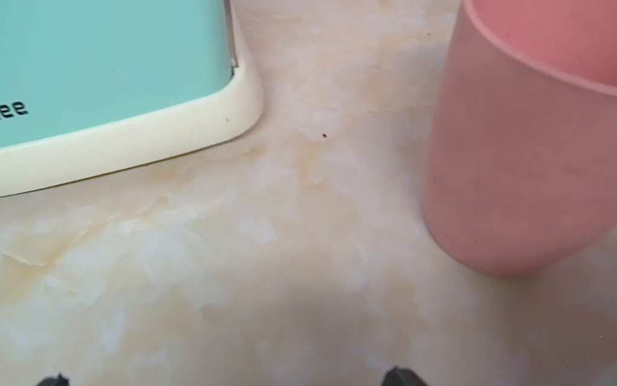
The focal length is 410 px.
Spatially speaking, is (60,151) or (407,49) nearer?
(60,151)

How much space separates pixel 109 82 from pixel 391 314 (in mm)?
169

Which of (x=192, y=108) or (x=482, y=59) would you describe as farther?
(x=192, y=108)

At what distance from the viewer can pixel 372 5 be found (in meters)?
0.349

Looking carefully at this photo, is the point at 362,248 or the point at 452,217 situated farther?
the point at 362,248

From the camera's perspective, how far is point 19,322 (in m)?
0.176

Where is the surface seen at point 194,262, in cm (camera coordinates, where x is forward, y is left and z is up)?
(20.2, 6.0, -3.2)

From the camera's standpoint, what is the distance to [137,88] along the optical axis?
196 mm

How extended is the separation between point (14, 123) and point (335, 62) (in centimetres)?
21.4

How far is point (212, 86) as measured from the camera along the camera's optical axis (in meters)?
0.216

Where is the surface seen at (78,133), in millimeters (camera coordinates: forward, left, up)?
(199, 125, 30)

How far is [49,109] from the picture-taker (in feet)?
0.607

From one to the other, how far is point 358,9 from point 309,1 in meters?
0.043

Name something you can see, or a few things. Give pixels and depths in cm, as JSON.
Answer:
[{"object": "pink cup", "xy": [573, 133], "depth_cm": 13.4}]

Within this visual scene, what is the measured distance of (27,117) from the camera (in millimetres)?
184

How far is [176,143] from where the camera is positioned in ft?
0.725

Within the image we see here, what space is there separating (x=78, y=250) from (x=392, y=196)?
0.171 metres

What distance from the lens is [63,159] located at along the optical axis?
203 millimetres
